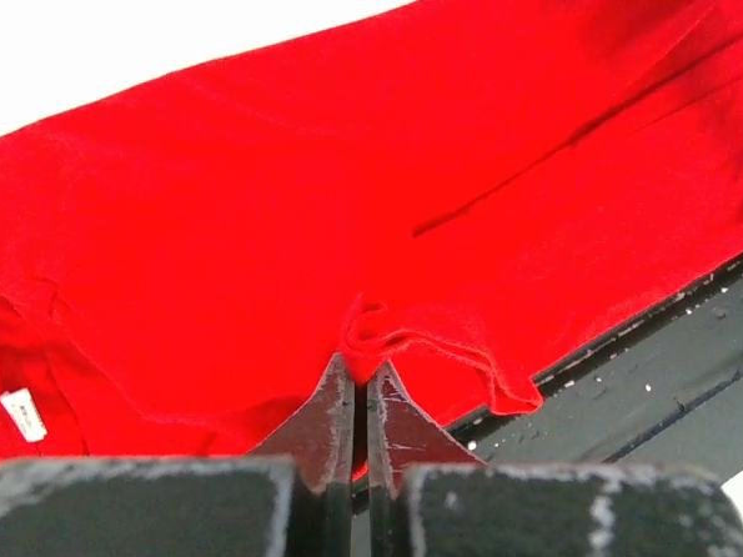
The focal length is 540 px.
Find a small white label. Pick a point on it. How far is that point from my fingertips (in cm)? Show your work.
Where the fingertips would meet: pixel (363, 369), depth ≈ 14.9 cm
Small white label: pixel (21, 416), depth ≈ 27.2 cm
Forward = object depth - fingertip depth = 27.2 - 14.9 = 12.3 cm
Right of the fingertips ≈ -17.6 cm
Down from the fingertips ≈ 4.0 cm
Distance = √(forward² + right² + down²) = √(12.3² + (-17.6)² + 4.0²) = 21.8 cm
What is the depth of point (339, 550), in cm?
5.6
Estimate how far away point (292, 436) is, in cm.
8.9
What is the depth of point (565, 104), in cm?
35.0
